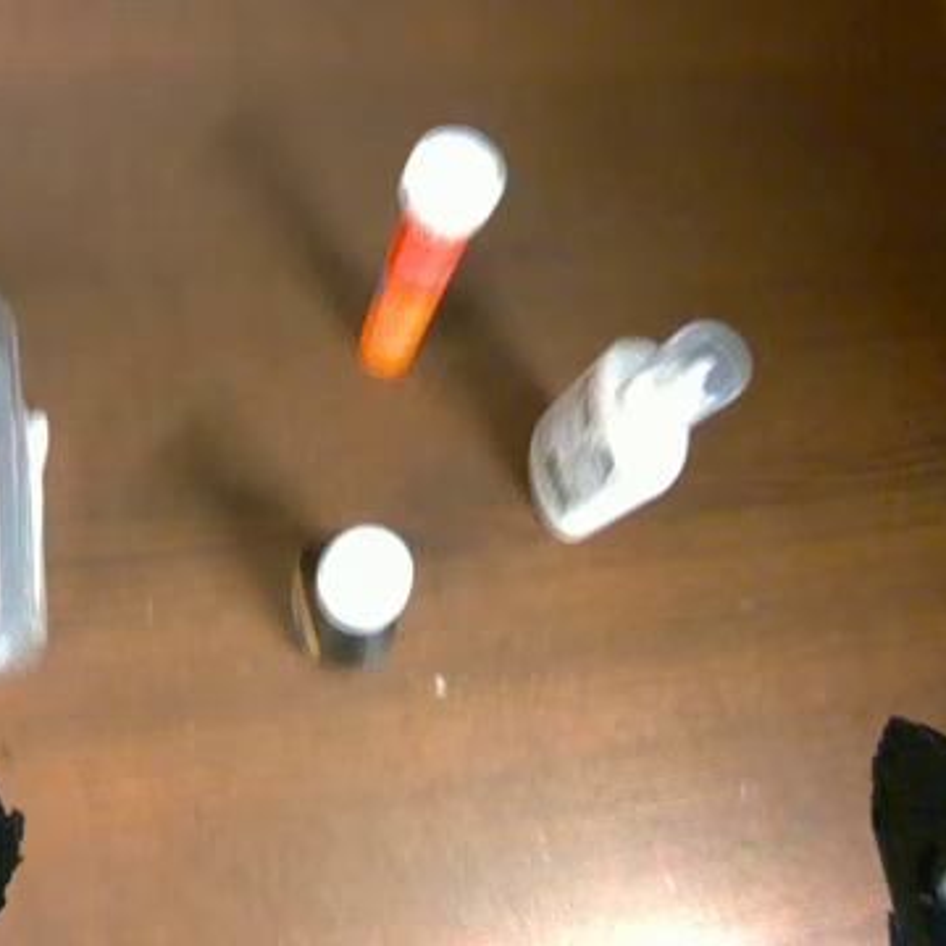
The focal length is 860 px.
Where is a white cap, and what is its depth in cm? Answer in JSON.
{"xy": [366, 568], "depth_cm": 27.6}
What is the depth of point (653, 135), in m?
0.498
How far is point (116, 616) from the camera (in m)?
0.365
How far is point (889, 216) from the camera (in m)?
0.514
